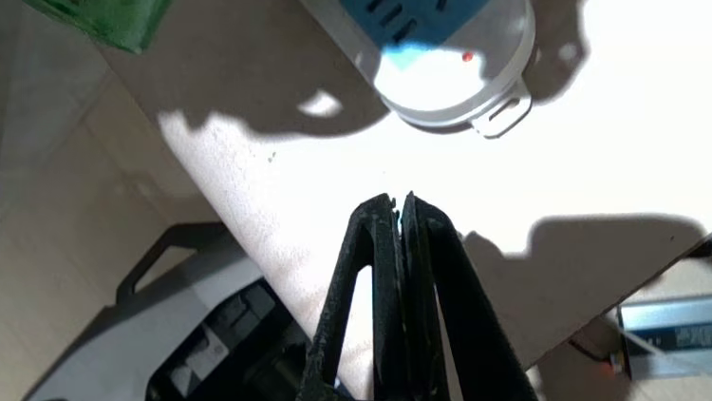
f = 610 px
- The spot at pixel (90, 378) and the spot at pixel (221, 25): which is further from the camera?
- The spot at pixel (90, 378).
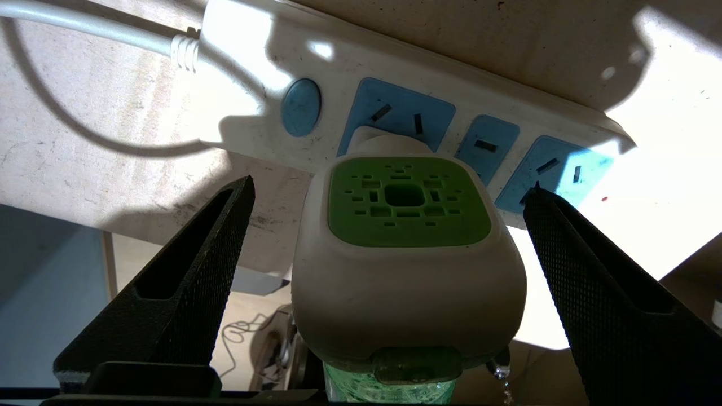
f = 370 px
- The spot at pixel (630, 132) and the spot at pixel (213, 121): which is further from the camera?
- The spot at pixel (630, 132).
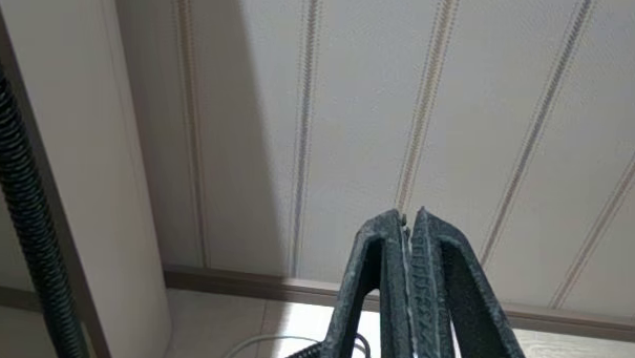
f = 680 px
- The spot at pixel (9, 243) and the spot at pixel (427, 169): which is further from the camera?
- The spot at pixel (9, 243).
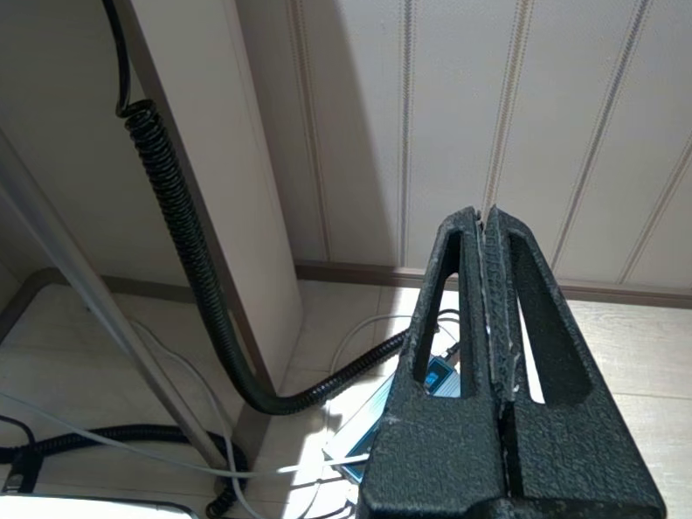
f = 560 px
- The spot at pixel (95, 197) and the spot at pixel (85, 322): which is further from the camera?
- The spot at pixel (85, 322).
